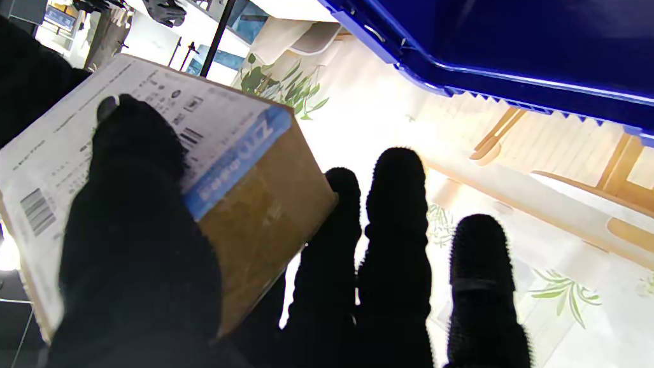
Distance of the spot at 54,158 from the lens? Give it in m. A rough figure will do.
0.11 metres

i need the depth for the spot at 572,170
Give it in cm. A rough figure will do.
52 centimetres

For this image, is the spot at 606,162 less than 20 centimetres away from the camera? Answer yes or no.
No

